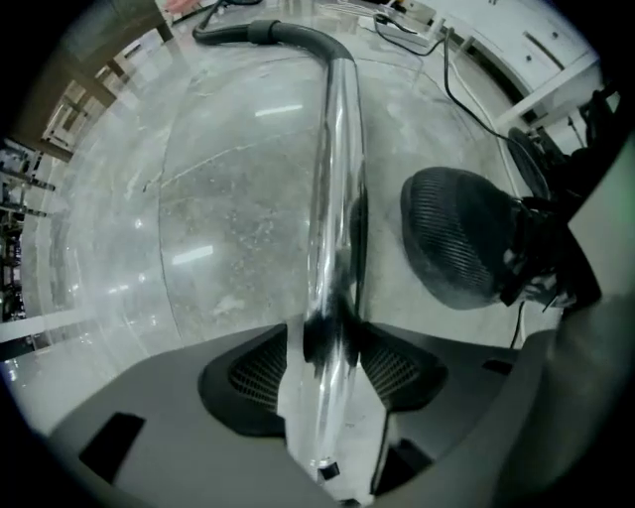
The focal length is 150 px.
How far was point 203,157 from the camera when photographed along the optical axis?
10.3 cm

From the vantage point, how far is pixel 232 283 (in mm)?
99

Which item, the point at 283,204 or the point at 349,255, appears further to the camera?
the point at 283,204

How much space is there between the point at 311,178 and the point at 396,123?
0.122 meters

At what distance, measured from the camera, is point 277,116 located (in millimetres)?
110

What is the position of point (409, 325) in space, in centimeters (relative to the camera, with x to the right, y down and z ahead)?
(7.8, 6.5, 11.4)

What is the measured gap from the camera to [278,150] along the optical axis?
11.1 cm

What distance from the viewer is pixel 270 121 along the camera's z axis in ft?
0.365

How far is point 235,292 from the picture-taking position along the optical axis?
9.9cm

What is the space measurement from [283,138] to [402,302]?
6.76 inches

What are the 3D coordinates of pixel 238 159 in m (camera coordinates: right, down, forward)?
(-0.070, -0.080, 0.106)

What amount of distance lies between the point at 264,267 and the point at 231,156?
10.2 cm

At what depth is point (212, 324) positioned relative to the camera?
9.5cm

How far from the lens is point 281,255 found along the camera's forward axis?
10.3 cm

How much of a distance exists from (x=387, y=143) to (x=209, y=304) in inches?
8.45

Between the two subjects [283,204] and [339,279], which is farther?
[283,204]
